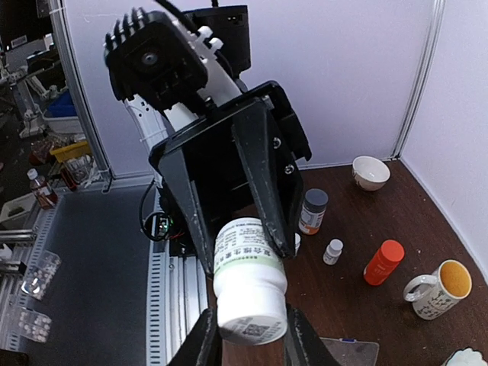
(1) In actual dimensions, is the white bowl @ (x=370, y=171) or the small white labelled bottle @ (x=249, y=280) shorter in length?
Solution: The small white labelled bottle
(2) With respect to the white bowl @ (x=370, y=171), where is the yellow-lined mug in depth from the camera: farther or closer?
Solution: Closer
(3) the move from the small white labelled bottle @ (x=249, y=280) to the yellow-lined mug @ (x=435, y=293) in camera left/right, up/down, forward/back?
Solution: 14.0 inches to the right; 7.1 inches down; 11.3 inches forward
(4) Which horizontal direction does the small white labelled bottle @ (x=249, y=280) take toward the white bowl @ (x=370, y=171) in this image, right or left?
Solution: Right
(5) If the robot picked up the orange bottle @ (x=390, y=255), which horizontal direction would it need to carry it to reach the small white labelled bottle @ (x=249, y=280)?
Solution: Left
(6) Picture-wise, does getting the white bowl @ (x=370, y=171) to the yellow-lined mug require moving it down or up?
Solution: Down
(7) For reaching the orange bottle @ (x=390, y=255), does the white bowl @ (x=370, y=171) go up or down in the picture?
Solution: Down
